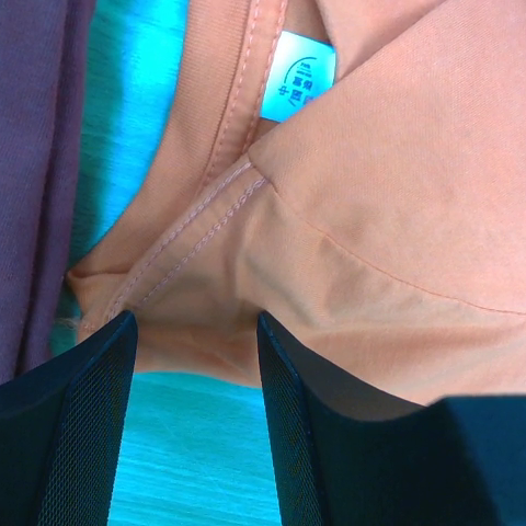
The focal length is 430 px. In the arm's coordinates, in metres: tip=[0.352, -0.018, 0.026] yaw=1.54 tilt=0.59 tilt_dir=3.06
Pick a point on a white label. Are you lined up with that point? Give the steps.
White label: pixel (302, 70)
Going straight down, the gripper lands at: (194, 317)
Offset right in the image: about 0.035 m
Offset up in the image: about 0.081 m
Image right, in the arm's axes = (cos(yaw), sin(yaw)) = (cos(1.54), sin(1.54)) = (0.031, 1.000)
Image up, in the arm's axes = (-sin(yaw), cos(yaw)) = (-1.000, 0.031)
Move = offset right * image right + offset up * image up = 0.035 * (0.031, 1.000) + 0.081 * (-1.000, 0.031) = (-0.080, 0.038) m
Goal = tip + move = (0.352, -0.018) + (-0.080, 0.038) = (0.272, 0.020) m
Length of the move = sqrt((-0.080)^2 + 0.038^2) = 0.089 m
Lined up (within 0.02 m)? 0.089 >= 0.02, so no
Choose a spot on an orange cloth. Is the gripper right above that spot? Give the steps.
Orange cloth: pixel (388, 219)
Going straight down, the gripper lands at: (194, 317)
Offset right in the image: about 0.065 m
Offset up in the image: about 0.035 m
Image right, in the arm's axes = (cos(yaw), sin(yaw)) = (cos(1.54), sin(1.54)) = (0.031, 1.000)
Image up, in the arm's axes = (-sin(yaw), cos(yaw)) = (-1.000, 0.031)
Move = offset right * image right + offset up * image up = 0.065 * (0.031, 1.000) + 0.035 * (-1.000, 0.031) = (-0.033, 0.066) m
Goal = tip + move = (0.352, -0.018) + (-0.033, 0.066) = (0.319, 0.048) m
Length of the move = sqrt((-0.033)^2 + 0.066^2) = 0.074 m
Lined up (within 0.02 m)? 0.074 >= 0.02, so no
